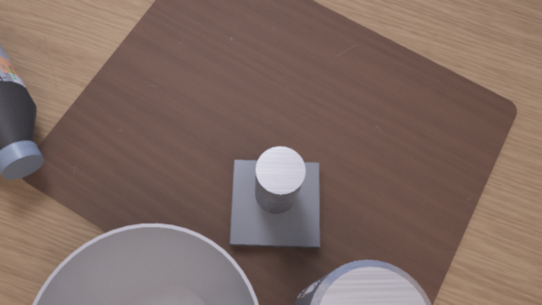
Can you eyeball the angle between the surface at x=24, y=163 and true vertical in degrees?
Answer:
0 deg
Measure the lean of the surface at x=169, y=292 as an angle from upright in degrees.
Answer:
90 deg
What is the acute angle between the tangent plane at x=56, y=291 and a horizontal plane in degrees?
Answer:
79 deg
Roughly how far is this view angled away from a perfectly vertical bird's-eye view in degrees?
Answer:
19 deg
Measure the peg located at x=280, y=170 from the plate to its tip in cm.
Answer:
6.1 cm
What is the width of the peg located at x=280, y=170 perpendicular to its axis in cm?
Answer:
3.3 cm
